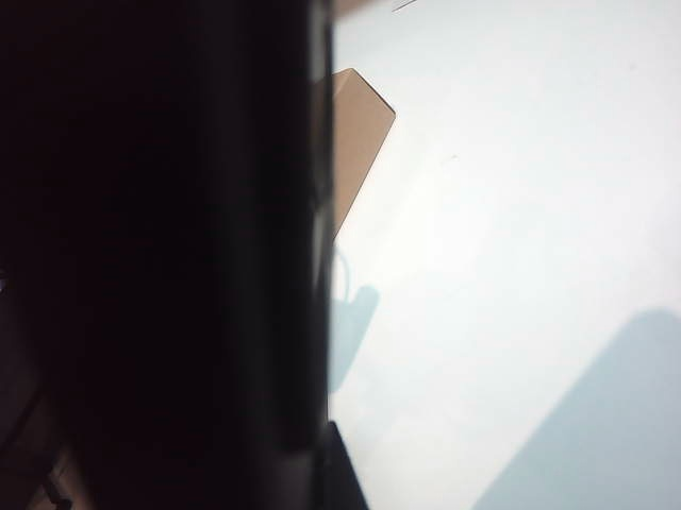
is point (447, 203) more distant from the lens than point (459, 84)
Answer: no
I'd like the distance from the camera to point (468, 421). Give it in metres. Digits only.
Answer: 0.256
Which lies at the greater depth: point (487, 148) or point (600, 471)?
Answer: point (487, 148)
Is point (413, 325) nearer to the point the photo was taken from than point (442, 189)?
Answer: yes
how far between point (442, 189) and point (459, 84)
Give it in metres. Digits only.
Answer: 0.119
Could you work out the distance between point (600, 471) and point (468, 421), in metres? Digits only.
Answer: 0.067
